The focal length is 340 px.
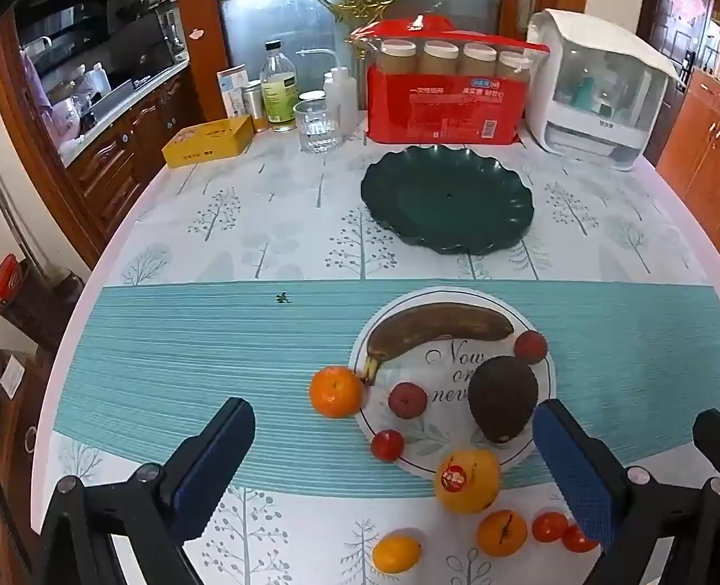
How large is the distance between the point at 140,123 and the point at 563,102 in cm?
180.4

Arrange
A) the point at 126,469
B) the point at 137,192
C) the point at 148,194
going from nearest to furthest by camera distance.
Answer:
the point at 126,469
the point at 148,194
the point at 137,192

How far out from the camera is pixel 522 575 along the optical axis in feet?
0.589

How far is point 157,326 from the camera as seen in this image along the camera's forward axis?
361mm

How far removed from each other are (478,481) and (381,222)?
0.305 meters

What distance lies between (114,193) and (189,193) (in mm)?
1107

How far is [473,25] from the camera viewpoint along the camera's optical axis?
53.5cm

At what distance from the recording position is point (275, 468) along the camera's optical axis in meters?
0.260

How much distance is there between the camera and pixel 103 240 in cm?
114.7

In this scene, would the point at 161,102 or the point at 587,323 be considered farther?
the point at 161,102

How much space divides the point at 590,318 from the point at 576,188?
286 millimetres

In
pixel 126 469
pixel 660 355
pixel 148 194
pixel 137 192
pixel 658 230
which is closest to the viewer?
pixel 126 469

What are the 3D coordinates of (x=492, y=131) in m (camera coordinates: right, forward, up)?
(0.237, 0.539, 0.301)

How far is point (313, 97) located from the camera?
0.602 meters

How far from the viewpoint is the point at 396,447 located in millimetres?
248

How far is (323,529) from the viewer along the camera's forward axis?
22.6 centimetres

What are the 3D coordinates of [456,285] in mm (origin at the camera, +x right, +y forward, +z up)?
(108, 368, 8)

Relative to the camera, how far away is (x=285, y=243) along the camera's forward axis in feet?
1.395

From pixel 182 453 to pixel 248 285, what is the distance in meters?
0.326

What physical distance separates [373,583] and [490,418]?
16.8 cm

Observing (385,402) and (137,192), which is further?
(137,192)

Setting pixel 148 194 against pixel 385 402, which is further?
pixel 148 194

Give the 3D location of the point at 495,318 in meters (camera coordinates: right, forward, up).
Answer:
(0.129, 0.305, -0.025)
